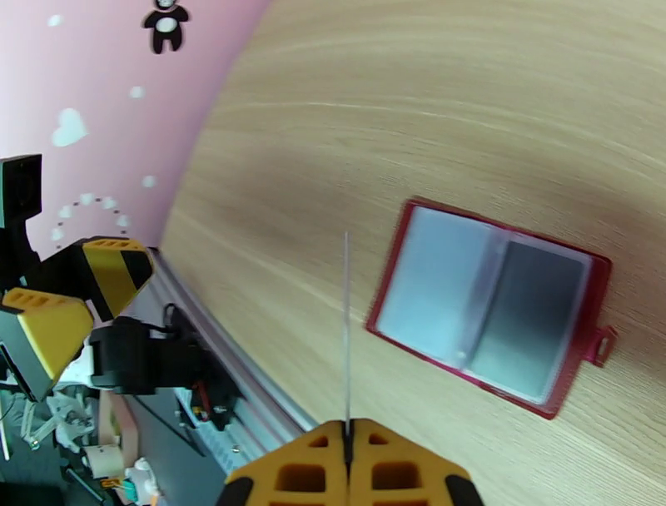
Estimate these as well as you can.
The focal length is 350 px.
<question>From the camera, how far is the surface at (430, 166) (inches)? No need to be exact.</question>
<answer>10 in</answer>
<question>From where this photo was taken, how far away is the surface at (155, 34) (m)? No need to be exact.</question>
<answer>0.45 m</answer>
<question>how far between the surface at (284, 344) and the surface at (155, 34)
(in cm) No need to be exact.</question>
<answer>58 cm</answer>
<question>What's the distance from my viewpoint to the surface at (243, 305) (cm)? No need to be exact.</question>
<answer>37 cm</answer>
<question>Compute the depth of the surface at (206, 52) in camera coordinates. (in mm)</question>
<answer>533 mm</answer>
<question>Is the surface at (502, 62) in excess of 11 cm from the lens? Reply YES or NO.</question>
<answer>YES</answer>
